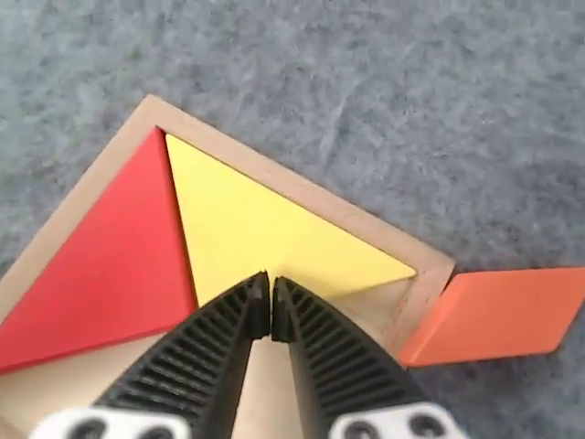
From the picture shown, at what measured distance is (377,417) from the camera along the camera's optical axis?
0.076 meters

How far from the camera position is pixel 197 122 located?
5.99 inches

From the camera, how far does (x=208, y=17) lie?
0.170m

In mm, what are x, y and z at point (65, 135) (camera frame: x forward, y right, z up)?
(155, -83, 29)

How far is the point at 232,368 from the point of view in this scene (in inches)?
3.73

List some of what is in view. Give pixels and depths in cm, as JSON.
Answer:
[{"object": "large red triangle", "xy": [100, 274], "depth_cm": 13.4}, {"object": "square wooden tray", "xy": [302, 195], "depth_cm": 14.5}, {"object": "orange parallelogram", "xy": [502, 311], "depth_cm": 12.3}, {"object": "large yellow triangle", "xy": [265, 228], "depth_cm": 14.2}]

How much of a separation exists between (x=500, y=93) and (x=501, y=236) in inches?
2.23

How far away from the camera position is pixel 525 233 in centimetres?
14.4

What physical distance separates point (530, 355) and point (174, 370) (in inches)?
4.41

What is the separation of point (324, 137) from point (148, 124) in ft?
0.211

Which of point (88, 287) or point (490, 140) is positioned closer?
point (88, 287)

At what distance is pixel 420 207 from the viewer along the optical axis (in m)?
0.147

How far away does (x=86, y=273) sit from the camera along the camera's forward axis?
0.134 metres

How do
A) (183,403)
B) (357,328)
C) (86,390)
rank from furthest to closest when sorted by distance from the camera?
(86,390), (357,328), (183,403)

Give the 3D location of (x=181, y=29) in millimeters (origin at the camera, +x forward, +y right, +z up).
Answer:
(168, -43, 75)

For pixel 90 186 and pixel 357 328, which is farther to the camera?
pixel 90 186

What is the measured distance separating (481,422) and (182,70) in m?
0.161

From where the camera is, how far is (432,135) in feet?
0.508
